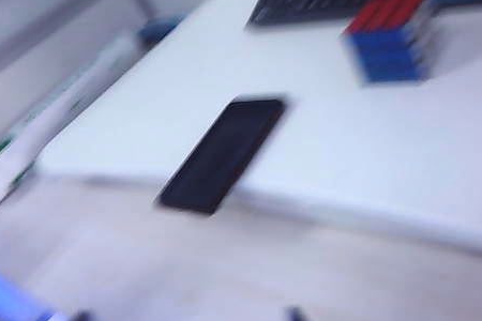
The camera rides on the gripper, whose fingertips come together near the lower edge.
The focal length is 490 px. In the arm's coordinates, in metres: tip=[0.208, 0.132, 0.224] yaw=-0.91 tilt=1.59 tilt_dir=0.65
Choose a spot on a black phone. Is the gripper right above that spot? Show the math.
Black phone: pixel (224, 153)
Where the gripper would land: below the image
Offset right in the image: about -0.081 m
Offset up in the image: about 0.310 m
Image right, in the arm's axes = (cos(yaw), sin(yaw)) = (cos(-0.91), sin(-0.91)) = (0.614, -0.790)
Image up, in the arm's axes = (-sin(yaw), cos(yaw)) = (0.790, 0.614)
Move = offset right * image right + offset up * image up = -0.081 * (0.614, -0.790) + 0.310 * (0.790, 0.614) = (0.195, 0.254) m
New position = tip + move = (0.208, 0.132) + (0.195, 0.254) = (0.403, 0.386) m
Distance to move = sqrt(0.195^2 + 0.254^2) = 0.320 m
Lined up (within 0.02 m)? 0.320 >= 0.02, so no
